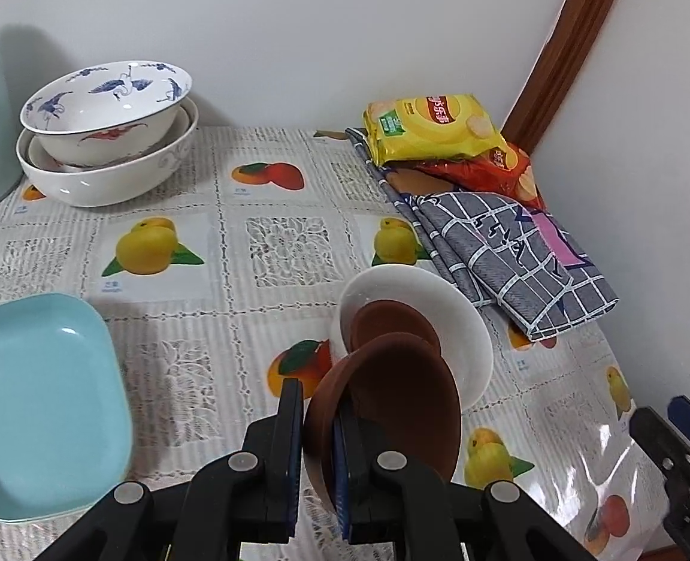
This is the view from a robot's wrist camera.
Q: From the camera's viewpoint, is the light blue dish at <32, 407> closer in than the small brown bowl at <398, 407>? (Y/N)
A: N
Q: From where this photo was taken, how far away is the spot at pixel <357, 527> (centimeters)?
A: approximately 6.1 centimeters
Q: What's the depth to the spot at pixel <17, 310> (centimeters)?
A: approximately 17.4 centimeters
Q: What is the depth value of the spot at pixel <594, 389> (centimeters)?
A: approximately 34.6 centimeters
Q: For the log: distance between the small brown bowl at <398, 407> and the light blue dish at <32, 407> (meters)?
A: approximately 0.229 meters
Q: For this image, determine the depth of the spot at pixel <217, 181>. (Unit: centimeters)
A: approximately 36.7 centimeters
